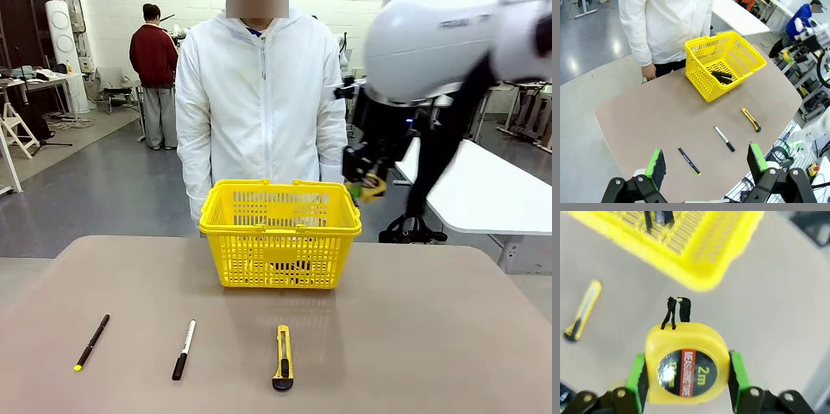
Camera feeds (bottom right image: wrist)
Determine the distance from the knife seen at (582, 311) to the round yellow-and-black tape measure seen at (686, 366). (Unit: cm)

around 37.3 cm

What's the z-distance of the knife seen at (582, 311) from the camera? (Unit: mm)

around 431 mm

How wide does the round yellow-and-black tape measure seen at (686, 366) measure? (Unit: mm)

around 49 mm

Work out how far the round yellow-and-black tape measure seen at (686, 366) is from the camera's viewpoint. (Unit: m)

around 0.125 m

